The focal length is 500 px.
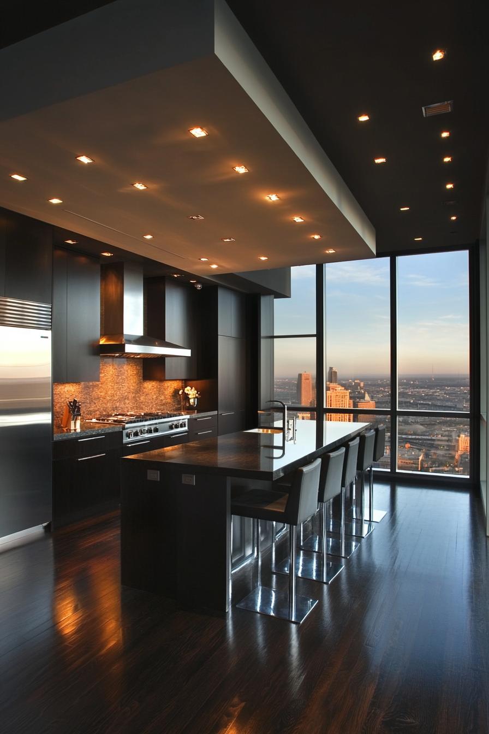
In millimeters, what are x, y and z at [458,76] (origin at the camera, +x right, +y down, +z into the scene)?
(1234, -1679, 2865)

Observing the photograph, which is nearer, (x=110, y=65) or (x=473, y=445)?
(x=110, y=65)

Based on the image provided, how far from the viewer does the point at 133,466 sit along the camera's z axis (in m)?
3.40

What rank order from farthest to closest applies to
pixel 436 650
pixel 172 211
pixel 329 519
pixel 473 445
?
1. pixel 473 445
2. pixel 329 519
3. pixel 172 211
4. pixel 436 650

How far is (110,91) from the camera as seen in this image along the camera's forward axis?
7.38 feet

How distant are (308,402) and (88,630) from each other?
18.2 feet

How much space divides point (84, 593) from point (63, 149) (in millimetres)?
2752

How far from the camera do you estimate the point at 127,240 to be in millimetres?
4652

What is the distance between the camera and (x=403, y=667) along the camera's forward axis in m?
2.47

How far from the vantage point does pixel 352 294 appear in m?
7.52

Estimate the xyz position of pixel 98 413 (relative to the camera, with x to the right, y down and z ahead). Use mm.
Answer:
(-1820, 575, 6184)

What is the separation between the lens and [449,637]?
2748 mm

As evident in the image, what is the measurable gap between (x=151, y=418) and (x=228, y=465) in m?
3.17

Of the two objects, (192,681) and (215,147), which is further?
(215,147)

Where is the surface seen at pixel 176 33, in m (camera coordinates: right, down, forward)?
(-0.29, -1.41, 2.09)

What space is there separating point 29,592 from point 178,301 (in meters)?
4.61

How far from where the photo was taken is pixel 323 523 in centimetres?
376

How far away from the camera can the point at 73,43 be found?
7.80 ft

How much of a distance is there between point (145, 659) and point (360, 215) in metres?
4.22

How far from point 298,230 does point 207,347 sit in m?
3.57

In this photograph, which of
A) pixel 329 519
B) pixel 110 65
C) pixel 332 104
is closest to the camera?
pixel 110 65

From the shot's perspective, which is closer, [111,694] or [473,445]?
[111,694]

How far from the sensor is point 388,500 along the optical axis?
5.86 meters
